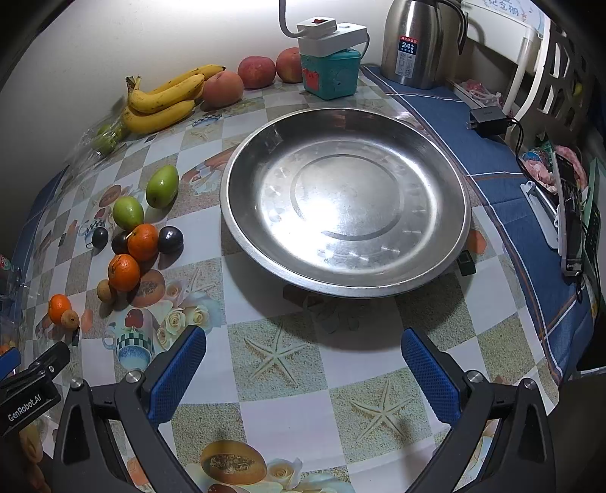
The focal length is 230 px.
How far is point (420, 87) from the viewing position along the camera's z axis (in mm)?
339

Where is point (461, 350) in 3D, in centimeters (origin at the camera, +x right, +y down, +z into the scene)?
(12.9, 7.3, 14.6)

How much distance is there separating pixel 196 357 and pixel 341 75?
38.6cm

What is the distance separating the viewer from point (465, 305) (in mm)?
161

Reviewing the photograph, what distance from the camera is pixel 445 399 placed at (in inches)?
2.39

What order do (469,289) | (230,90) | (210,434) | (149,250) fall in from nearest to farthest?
(210,434) → (469,289) → (149,250) → (230,90)

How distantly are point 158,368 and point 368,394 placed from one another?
13.6 cm

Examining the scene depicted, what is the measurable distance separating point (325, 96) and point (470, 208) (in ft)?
0.906

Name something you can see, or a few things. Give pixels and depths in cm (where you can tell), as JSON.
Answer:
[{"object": "teal box", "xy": [329, 74], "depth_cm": 26.1}, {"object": "steel kettle", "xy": [417, 42]}, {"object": "big steel plate", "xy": [246, 212], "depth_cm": 19.5}]

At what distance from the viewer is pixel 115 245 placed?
19.0 centimetres

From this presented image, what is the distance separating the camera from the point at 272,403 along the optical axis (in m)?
0.143

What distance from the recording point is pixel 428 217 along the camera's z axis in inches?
7.81

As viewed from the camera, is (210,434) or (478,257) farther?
(478,257)

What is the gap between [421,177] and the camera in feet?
0.716

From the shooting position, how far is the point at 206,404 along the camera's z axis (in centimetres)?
14.2

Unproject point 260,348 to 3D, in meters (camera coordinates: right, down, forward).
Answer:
(-0.030, 0.065, 0.161)

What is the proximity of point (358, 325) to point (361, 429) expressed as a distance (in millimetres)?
79

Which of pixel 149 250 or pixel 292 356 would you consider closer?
pixel 292 356
